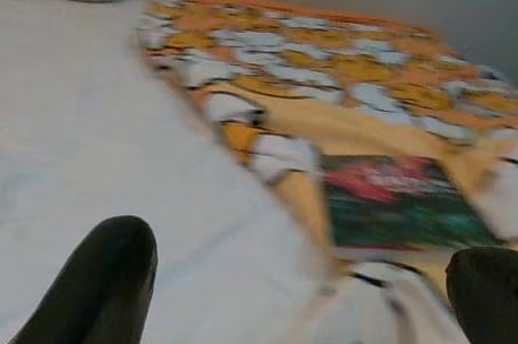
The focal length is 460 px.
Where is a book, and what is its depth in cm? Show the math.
Location: (398, 199)
Opposite edges: (325, 205), (473, 205)
Apparent size = 473 - 325 = 148 px
True size ≈ 13.7 cm
Distance = focal length · true size / apparent size = 460 · 13.7 / 148 = 42.6 cm
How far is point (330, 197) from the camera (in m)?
0.423
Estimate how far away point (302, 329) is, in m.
0.307
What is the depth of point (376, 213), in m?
0.401
